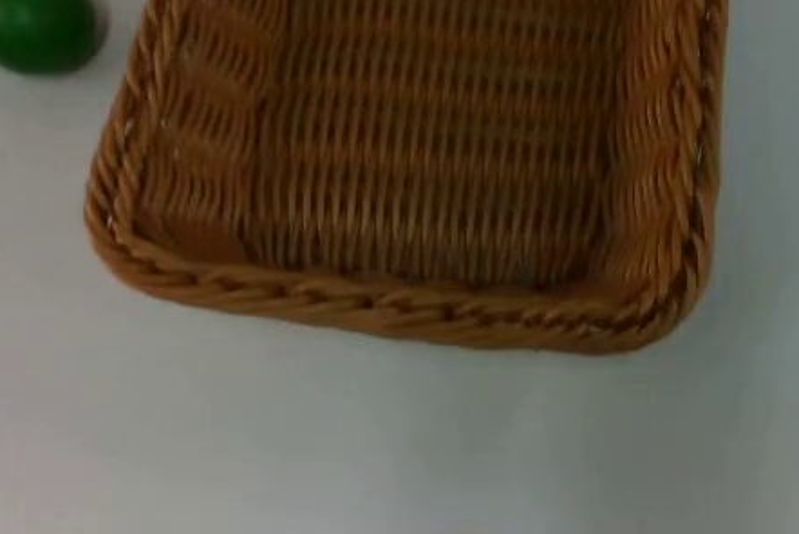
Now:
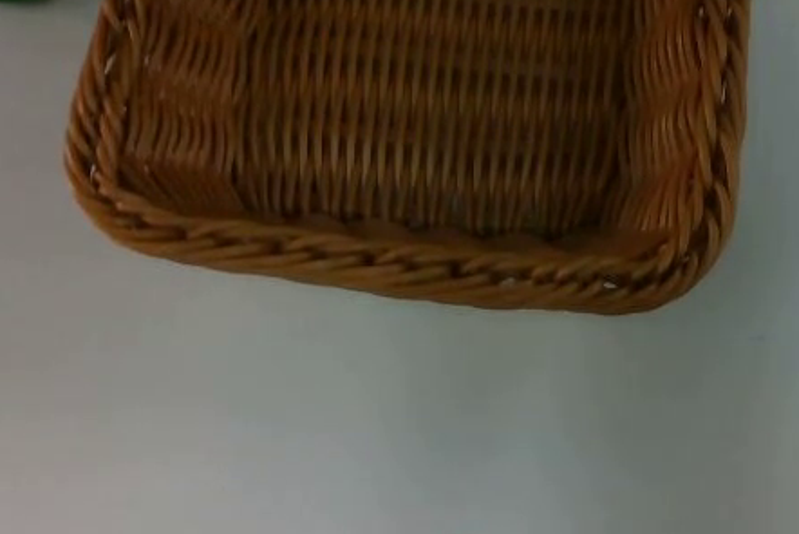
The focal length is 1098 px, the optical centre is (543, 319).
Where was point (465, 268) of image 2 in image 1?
[458, 311]
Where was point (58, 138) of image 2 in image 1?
[79, 192]
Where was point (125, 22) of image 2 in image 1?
[145, 89]
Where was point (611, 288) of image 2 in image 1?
[596, 331]
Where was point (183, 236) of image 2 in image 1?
[193, 281]
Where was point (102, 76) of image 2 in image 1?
[121, 136]
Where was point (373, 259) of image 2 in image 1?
[371, 302]
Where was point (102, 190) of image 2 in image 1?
[118, 239]
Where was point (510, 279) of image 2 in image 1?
[500, 322]
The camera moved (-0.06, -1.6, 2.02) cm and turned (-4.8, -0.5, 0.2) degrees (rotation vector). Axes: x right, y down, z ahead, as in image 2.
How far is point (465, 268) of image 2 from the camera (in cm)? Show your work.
Same point in image 1: (458, 311)
Lens distortion: small
Corrected for the turn = (458, 311) rotated by (4.8, 0.5, -0.2) degrees = (467, 219)
Disparity in y = 219 - 268 = -49 px
Pixels from centre = 219 - 319 = -100 px
Depth = (focal length * move down - pixels from centre * move ahead) / disparity = (1098 * (-1.6) - (-100) * 2.02) / (-49) = (-1756.8 - (-202)) / (-49) = -1554.8 / (-49) = 31.7 cm
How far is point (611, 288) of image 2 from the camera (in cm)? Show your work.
Same point in image 1: (596, 331)
Lens distortion: small
Corrected for the turn = (596, 331) rotated by (4.8, 0.5, -0.2) degrees = (606, 239)
Disparity in y = 239 - 288 = -49 px
Pixels from centre = 239 - 319 = -80 px
Depth = (focal length * move down - pixels from centre * move ahead) / disparity = (1098 * (-1.6) - (-80) * 2.02) / (-49) = (-1756.8 - (-161.6)) / (-49) = -1595.2 / (-49) = 32.6 cm
